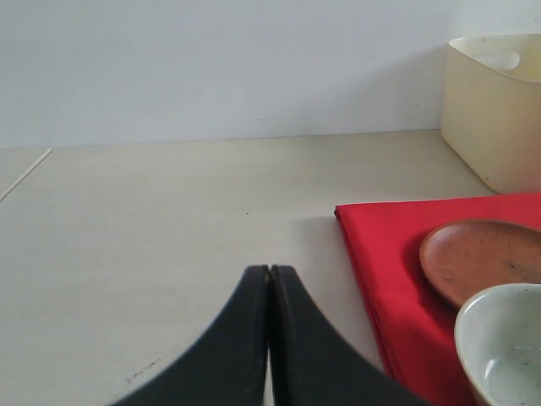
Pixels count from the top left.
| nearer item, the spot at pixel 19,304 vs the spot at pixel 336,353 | spot at pixel 336,353 |
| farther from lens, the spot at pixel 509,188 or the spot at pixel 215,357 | spot at pixel 509,188 |
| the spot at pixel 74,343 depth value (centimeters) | 34 |
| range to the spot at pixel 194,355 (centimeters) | 7 |
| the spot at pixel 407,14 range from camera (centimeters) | 59 |
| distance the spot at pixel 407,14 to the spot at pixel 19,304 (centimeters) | 58 |
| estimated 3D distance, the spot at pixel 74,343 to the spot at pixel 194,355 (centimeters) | 32 |
